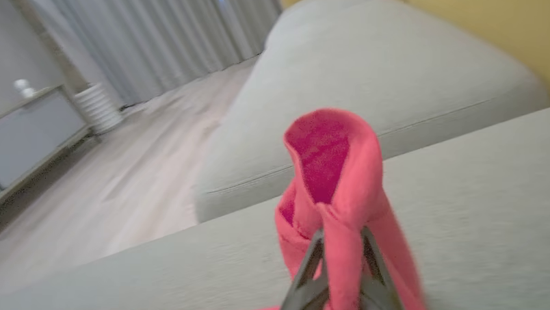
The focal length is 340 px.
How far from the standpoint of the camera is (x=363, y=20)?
0.936 metres

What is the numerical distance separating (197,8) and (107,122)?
1.299 metres

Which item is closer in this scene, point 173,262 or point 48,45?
point 173,262

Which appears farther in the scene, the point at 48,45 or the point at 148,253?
the point at 48,45

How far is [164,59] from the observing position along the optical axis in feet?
12.135

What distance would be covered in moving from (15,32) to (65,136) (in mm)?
1023

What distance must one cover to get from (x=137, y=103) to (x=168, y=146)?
2.064 m

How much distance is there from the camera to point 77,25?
143.34 inches

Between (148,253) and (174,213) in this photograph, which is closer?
(148,253)

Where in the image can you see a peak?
[338, 168]

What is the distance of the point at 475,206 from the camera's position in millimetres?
200

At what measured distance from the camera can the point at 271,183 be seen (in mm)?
482

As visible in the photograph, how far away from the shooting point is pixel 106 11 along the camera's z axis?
3.567 m

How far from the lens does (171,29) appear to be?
3574mm

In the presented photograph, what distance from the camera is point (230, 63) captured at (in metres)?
3.637

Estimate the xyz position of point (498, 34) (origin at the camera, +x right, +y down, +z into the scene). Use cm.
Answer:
(38.4, -21.2, 55.5)

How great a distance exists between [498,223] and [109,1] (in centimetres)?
395.1

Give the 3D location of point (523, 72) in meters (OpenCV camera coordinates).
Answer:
(0.336, -0.117, 0.424)
